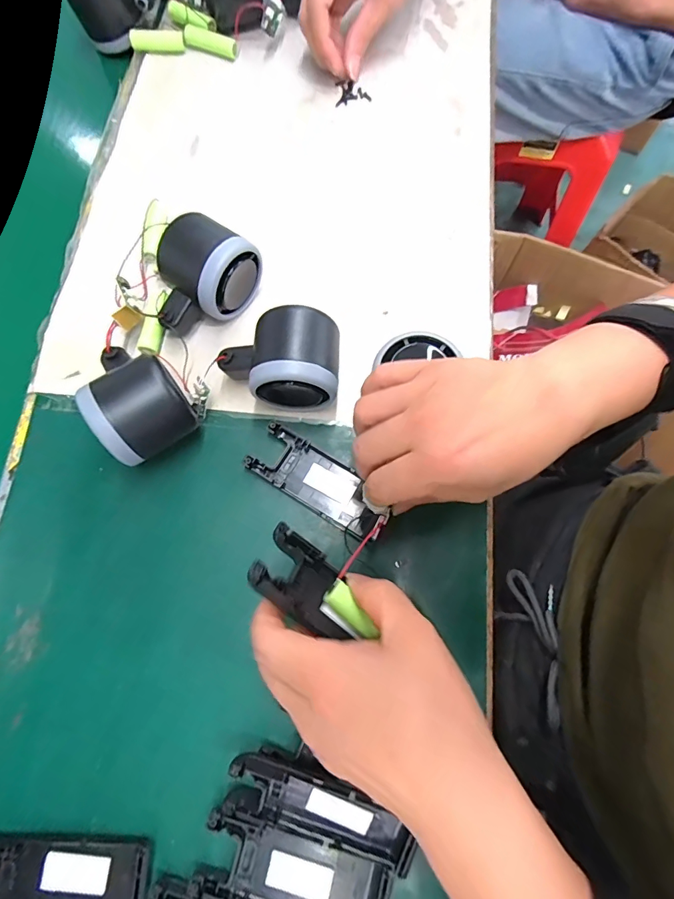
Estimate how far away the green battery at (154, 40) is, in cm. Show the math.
Edges: (129, 42), (184, 42)
Physical size: about 5.1 cm
Size in pixels = 184 - 129 = 55 px
Focal length: about 430 px
Distance from the camera = focal length * physical size / size in pixels = 430 * 5.1 / 55 = 39.9 cm
